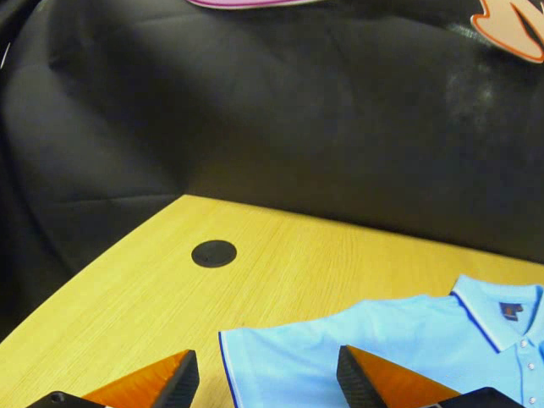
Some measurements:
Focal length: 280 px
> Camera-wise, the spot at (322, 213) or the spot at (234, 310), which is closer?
the spot at (234, 310)
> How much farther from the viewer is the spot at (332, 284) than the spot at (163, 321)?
about 5.2 cm
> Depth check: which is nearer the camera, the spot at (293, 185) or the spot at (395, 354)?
the spot at (395, 354)
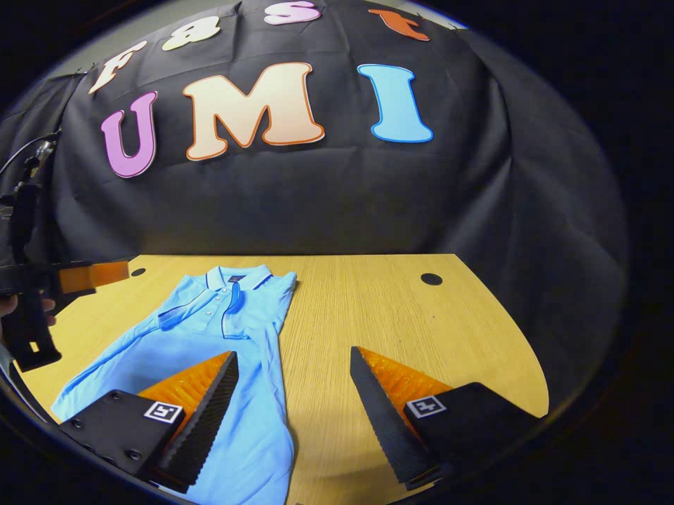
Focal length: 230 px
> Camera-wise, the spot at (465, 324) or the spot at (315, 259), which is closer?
the spot at (465, 324)
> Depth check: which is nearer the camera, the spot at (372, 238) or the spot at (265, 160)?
the spot at (265, 160)
